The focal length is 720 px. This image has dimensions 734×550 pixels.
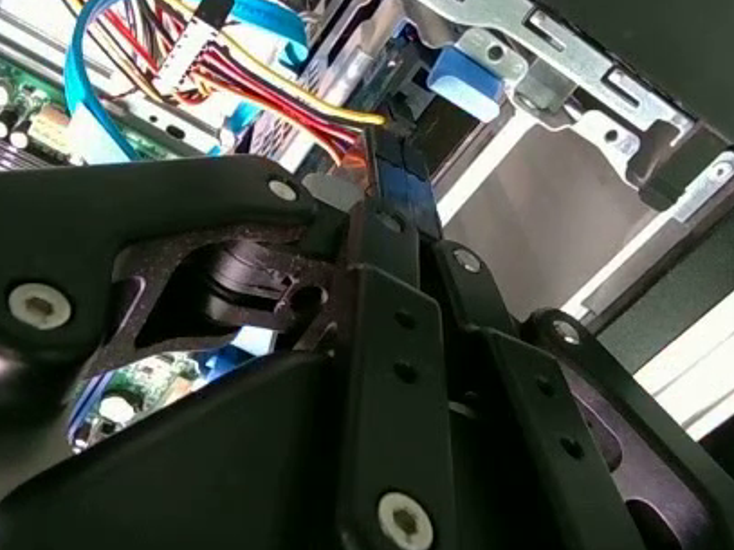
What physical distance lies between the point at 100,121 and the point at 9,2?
0.21m

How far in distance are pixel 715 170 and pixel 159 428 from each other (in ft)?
0.47

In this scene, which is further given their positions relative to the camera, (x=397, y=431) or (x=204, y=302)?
(x=204, y=302)

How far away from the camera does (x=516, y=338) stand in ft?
0.38

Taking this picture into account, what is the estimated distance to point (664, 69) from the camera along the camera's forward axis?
144 mm

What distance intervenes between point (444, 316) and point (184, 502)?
61mm

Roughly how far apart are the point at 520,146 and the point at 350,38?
124 millimetres

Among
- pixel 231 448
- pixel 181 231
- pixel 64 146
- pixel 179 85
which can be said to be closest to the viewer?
pixel 231 448

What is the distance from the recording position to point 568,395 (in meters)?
0.10

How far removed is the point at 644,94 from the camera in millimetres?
152

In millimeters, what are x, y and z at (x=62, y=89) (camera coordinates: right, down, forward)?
(-133, -81, 300)

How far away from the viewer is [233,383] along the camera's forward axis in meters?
0.08

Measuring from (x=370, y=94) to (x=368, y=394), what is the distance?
0.343 ft

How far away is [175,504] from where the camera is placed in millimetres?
65

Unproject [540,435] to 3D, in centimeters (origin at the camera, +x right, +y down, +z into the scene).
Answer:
(2.1, 1.9, 8.8)

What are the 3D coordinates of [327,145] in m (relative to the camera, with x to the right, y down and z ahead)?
(-0.009, -0.030, 0.165)

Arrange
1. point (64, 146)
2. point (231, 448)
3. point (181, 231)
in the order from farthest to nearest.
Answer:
point (64, 146)
point (181, 231)
point (231, 448)

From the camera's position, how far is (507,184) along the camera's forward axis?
28.6 cm

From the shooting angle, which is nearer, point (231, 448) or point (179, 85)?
point (231, 448)

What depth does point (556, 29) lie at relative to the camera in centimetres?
14.2

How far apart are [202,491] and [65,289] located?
0.03 meters

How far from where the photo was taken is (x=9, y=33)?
28.9 cm

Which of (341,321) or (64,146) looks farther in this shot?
(64,146)
